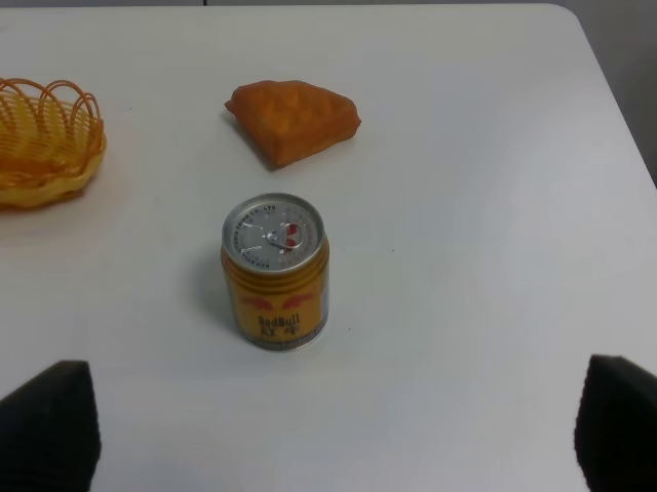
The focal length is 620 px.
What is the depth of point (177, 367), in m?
0.400
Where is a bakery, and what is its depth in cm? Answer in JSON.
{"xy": [294, 120], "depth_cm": 49.7}
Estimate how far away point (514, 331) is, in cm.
42.2
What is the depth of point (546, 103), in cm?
58.1
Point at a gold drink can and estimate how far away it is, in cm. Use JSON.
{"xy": [276, 271], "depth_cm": 34.5}
